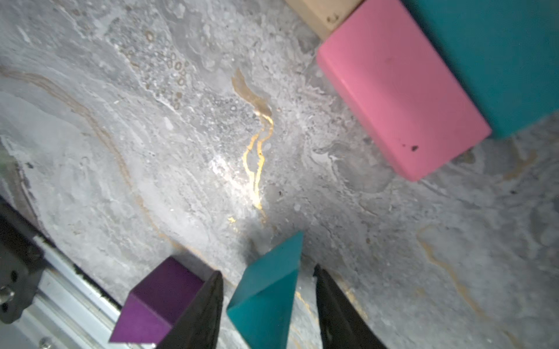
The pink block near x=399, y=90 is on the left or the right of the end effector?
Right

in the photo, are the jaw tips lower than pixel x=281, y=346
No

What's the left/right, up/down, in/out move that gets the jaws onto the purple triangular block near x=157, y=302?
Left 5.7 cm, down 1.2 cm and back 0.3 cm

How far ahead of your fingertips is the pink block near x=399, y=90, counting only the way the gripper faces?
1.5 cm

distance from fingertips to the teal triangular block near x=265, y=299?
1.4 cm

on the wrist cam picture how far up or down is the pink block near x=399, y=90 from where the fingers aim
Up 8.0 cm

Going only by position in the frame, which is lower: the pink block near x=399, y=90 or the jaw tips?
The jaw tips

